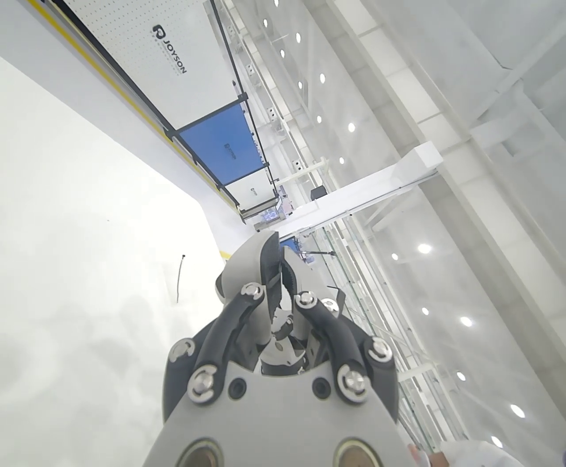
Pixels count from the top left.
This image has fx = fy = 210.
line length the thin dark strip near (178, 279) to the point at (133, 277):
0.4ft
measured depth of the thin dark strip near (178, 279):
1.5ft
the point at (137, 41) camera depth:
4.5ft
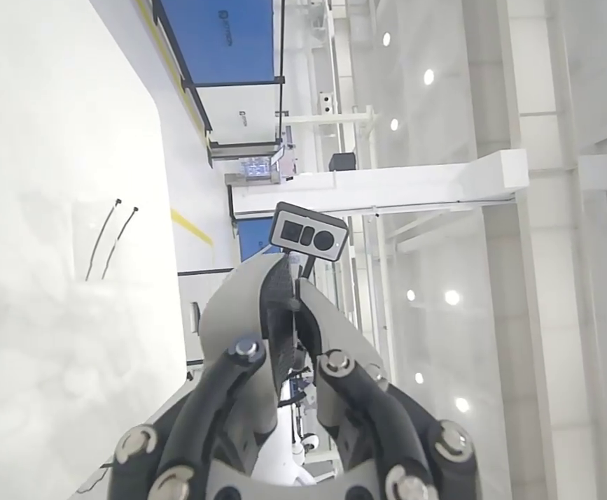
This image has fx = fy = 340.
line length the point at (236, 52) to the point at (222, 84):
1.3ft
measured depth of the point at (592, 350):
7.7ft
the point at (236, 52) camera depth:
8.6ft
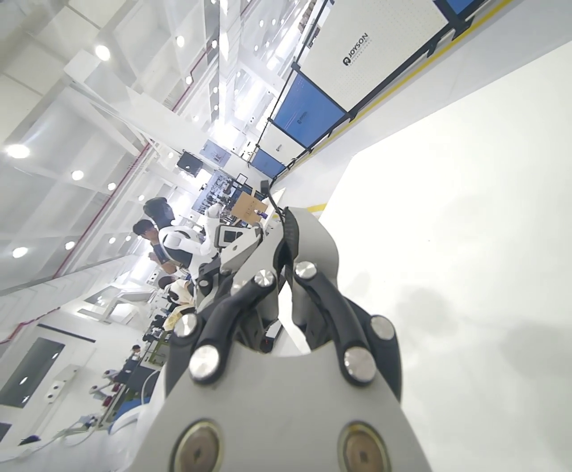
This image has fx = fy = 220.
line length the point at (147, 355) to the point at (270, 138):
16.2ft
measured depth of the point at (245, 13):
18.8ft
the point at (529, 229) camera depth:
0.7ft
